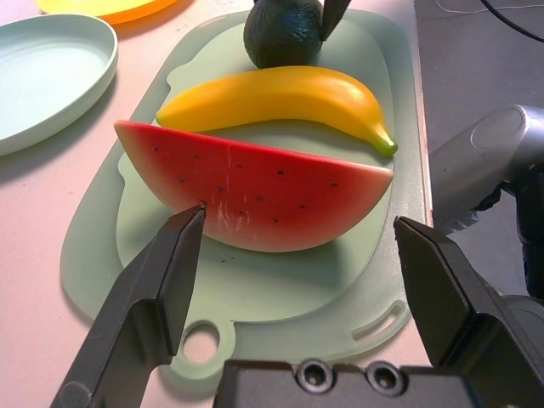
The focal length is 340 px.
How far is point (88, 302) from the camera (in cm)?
18.9
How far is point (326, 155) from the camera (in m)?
0.224
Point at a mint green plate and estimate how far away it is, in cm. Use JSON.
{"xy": [291, 292], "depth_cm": 17.2}
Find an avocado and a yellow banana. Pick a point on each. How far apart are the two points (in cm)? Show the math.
Avocado: pixel (282, 30), depth: about 24.4 cm
Yellow banana: pixel (314, 93), depth: about 22.2 cm
Offset across the image: about 5.8 cm
Depth offset = 24.4 - 22.2 = 2.2 cm
Total distance = sqrt(offset across the image^2 + depth offset^2) = sqrt(5.8^2 + 2.2^2) = 6.2 cm
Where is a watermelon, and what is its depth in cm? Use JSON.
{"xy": [273, 200], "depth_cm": 15.3}
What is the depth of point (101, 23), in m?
0.327
